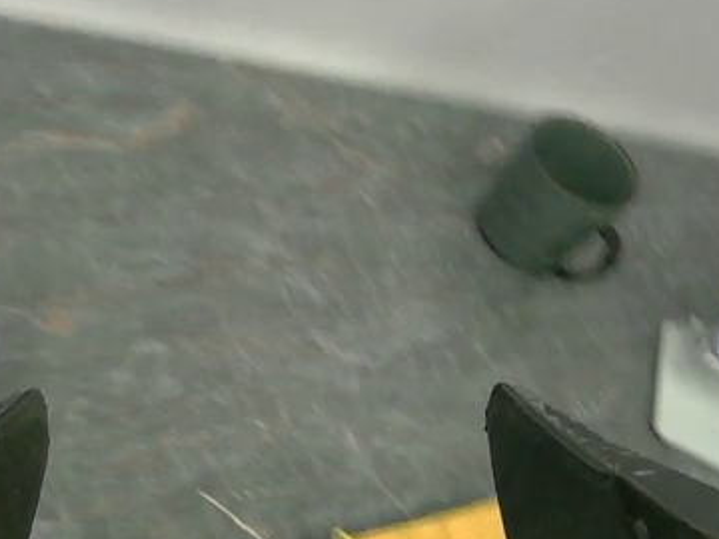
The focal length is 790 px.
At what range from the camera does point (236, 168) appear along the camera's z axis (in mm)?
572

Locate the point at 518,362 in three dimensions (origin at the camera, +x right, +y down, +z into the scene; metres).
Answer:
(0.111, 0.066, 0.567)

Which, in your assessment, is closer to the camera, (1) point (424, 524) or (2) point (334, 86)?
(1) point (424, 524)

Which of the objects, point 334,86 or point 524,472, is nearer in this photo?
point 524,472

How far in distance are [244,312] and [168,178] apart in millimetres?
116

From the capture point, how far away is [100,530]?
39.1 cm

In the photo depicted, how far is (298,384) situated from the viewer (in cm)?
48.7

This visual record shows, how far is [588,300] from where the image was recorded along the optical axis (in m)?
0.63

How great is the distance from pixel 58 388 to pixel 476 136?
42.5 cm

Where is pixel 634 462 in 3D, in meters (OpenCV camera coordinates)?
(0.036, 0.025, 0.106)

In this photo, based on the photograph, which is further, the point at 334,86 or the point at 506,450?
the point at 334,86

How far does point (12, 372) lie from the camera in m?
0.42

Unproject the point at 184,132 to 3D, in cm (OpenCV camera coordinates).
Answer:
(-12.9, -10.1, 57.3)

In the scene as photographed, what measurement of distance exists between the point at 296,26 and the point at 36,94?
22.8 cm

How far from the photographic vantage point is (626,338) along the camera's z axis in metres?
0.62

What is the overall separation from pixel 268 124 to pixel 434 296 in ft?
0.61

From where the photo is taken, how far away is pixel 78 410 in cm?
42.3

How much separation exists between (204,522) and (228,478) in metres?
0.03

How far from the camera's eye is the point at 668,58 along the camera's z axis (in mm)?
763

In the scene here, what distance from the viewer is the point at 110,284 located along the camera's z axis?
0.48 metres

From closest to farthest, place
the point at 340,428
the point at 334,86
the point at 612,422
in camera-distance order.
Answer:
1. the point at 340,428
2. the point at 612,422
3. the point at 334,86

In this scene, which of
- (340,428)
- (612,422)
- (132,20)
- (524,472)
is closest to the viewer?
(524,472)

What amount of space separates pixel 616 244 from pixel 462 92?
0.804 ft
